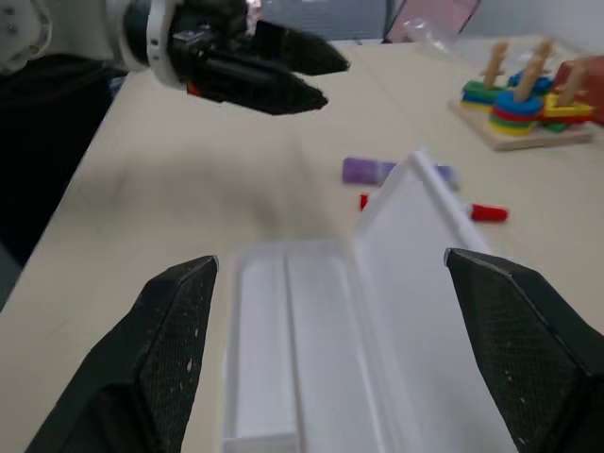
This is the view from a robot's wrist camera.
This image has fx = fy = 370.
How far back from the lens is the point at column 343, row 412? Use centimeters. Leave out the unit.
20.6

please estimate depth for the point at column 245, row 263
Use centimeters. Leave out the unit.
28.9

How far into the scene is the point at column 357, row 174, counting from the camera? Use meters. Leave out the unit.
0.368

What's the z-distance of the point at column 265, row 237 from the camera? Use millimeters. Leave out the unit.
313

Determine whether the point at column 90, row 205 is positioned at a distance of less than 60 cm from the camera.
yes

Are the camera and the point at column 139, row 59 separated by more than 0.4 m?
no

